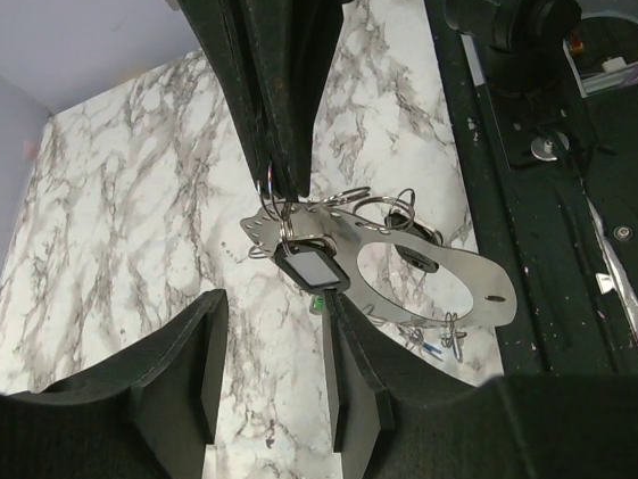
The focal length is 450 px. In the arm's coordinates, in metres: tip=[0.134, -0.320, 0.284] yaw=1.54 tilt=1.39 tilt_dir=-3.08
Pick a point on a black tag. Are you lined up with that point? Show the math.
Black tag: at (315, 270)
Spot straight below the gripper: (433, 409)
Offset right in the picture ≈ 0.002 m
Offset up in the picture ≈ 0.024 m
Picture right, in the arm's axes = (cos(yaw), sin(yaw)) = (cos(1.54), sin(1.54)) = (0.031, 1.000)
Picture up, in the arm's axes = (-sin(yaw), cos(yaw)) = (-1.000, 0.031)
Move = offset right × picture right + offset up × picture up = 0.002 × (0.031, 1.000) + 0.024 × (-1.000, 0.031) = (-0.024, 0.003) m
Goal = tip + move = (0.134, -0.320) + (-0.024, 0.003) = (0.110, -0.317) m
Distance to move = √((-0.024)² + 0.003²) = 0.024 m
Lined up (within 0.02 m)? 0.024 ≥ 0.02, so no
